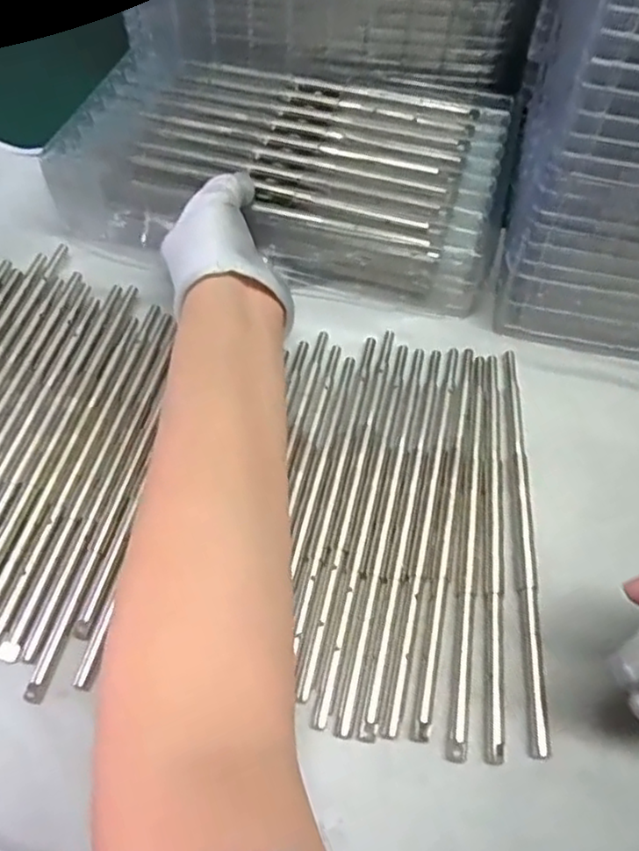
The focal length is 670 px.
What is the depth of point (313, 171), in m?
0.426
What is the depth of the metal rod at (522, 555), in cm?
34.1
